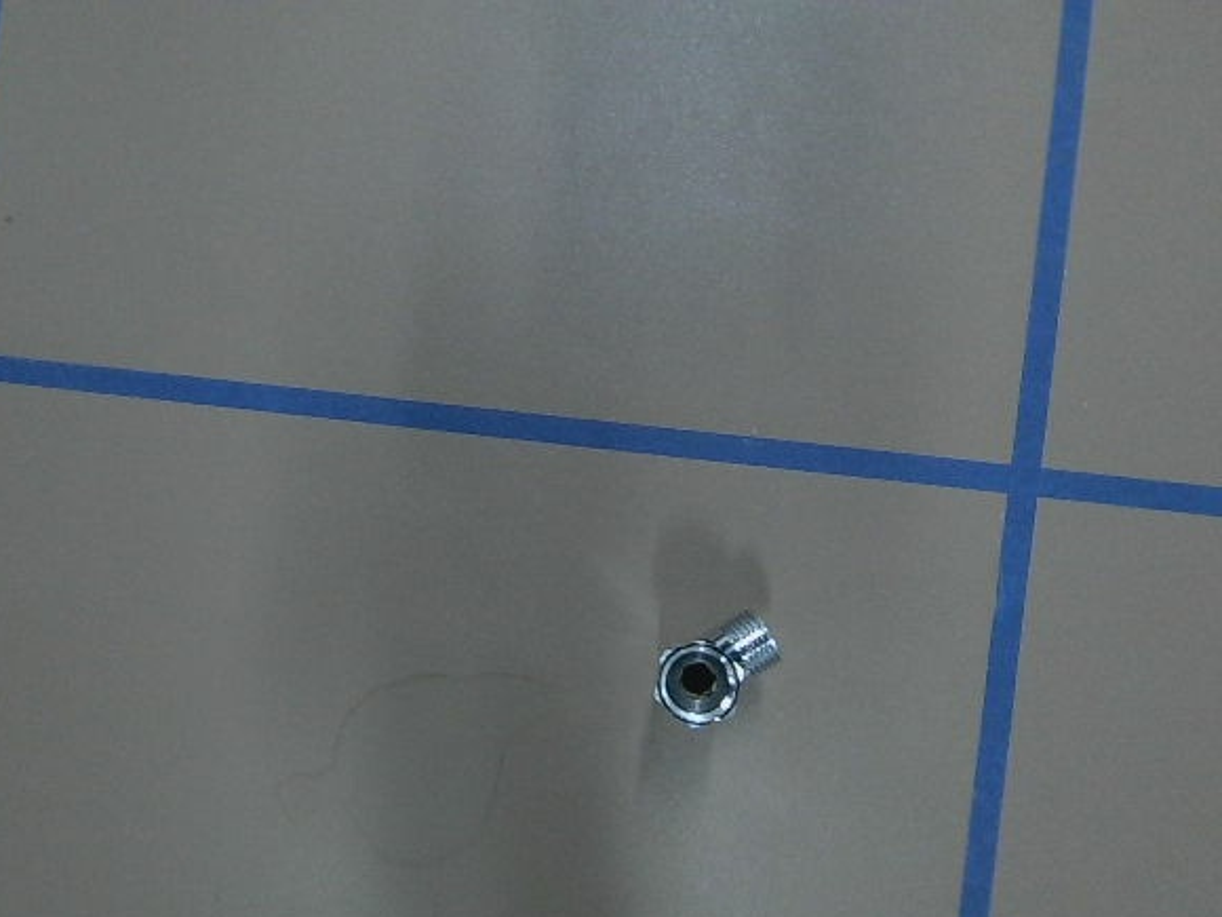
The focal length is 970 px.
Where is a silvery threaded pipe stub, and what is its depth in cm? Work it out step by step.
Location: (700, 679)
Opposite edges: (701, 640), (735, 708)
Size in pixels = sqrt((735 - 701)**2 + (708 - 640)**2) = 76 px
Actual size ~ 2.2 cm
Depth = focal length * actual size / size in pixels = 970 * 2.2 / 76 = 28.1 cm
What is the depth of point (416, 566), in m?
0.352
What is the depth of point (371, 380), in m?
0.355
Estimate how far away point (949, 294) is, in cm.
33.7
